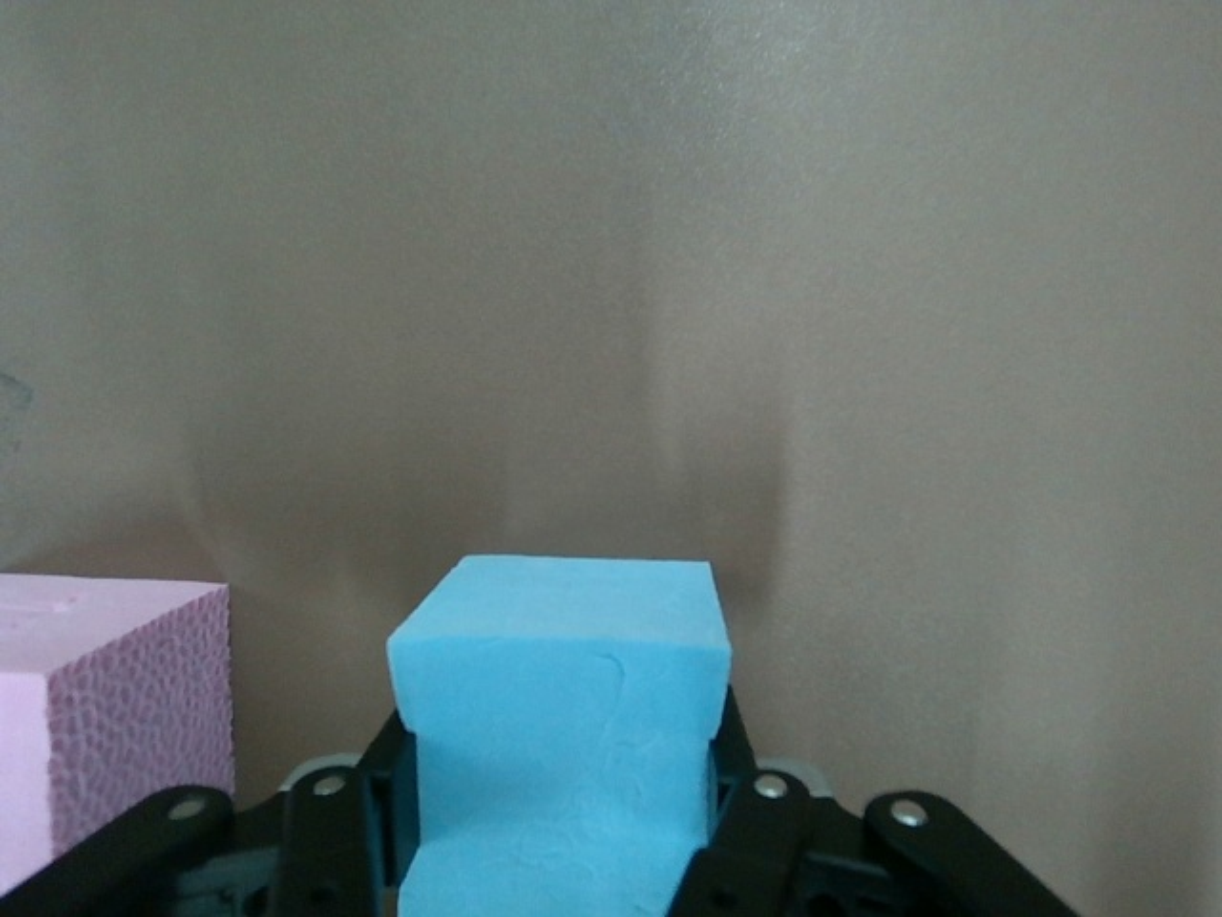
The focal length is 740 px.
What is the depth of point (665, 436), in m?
0.179
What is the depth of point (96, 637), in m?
0.147
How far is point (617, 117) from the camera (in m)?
0.171
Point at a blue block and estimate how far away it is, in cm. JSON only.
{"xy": [558, 679], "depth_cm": 12.7}
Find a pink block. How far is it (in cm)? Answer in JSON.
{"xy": [117, 705], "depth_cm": 14.7}
